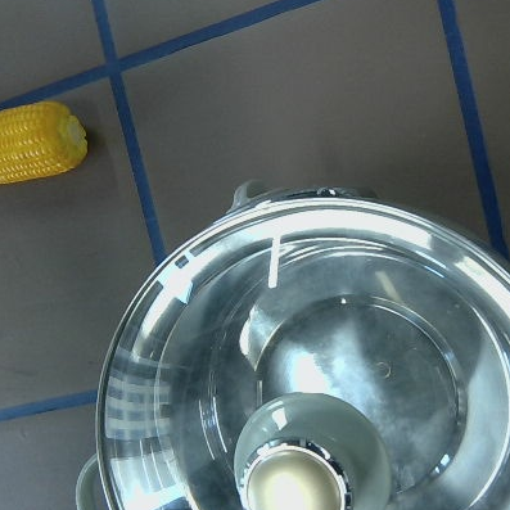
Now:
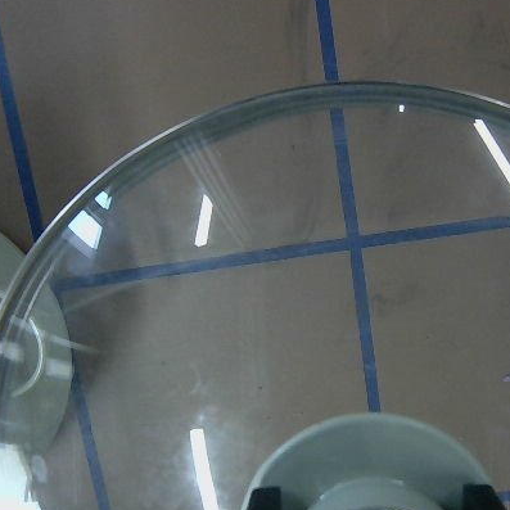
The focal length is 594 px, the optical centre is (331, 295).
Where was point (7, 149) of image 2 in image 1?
[464, 147]
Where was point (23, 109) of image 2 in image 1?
[485, 98]
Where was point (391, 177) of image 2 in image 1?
out of view
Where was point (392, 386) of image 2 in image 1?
out of view
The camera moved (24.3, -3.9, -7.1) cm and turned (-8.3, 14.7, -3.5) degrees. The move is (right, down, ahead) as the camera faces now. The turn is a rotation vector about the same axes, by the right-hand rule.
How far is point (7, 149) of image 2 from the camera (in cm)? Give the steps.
In image 1: (464, 147)
Lens distortion: small
Corrected for the turn = (464, 147) rotated by (8.3, -14.7, 3.5) degrees = (323, 61)
Parallax in x = 323 − 7 = 316 px
Pixels from centre = 323 − 331 = -8 px
Depth = (focal length × move right − pixels from centre × move ahead) / parallax = (594 × 24.3 − (-8) × (-7.1)) / 316 = (14434.2 − 56.8) / 316 = 14377.4 / 316 = 45.5 cm
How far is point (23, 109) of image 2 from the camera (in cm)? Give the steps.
In image 1: (485, 98)
Lens distortion: small
Corrected for the turn = (485, 98) rotated by (8.3, -14.7, 3.5) degrees = (348, 11)
Parallax in x = 348 − 23 = 325 px
Pixels from centre = 348 − 331 = 17 px
Depth = (focal length × move right − pixels from centre × move ahead) / parallax = (594 × 24.3 − 17 × (-7.1)) / 325 = (14434.2 − (-120.7)) / 325 = 14554.9 / 325 = 44.8 cm
